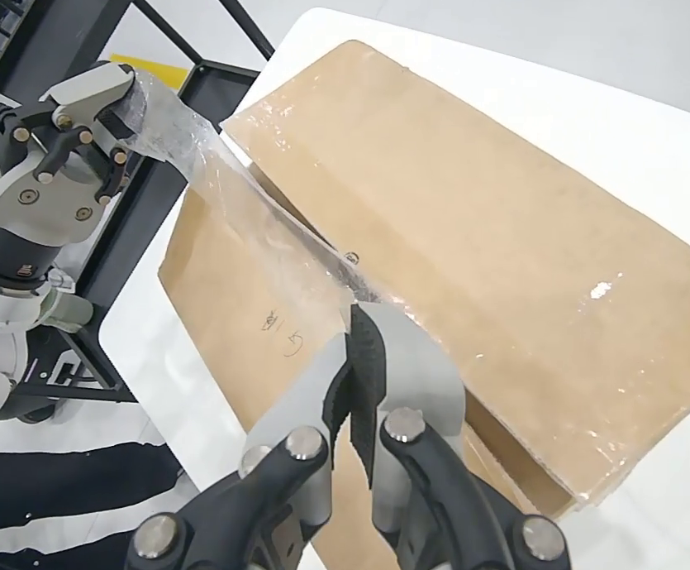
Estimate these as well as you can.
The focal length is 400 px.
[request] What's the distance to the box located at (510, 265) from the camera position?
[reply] 195 mm.
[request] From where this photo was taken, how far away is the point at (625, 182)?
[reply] 340 mm.
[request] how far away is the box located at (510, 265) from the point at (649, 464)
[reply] 220 mm.
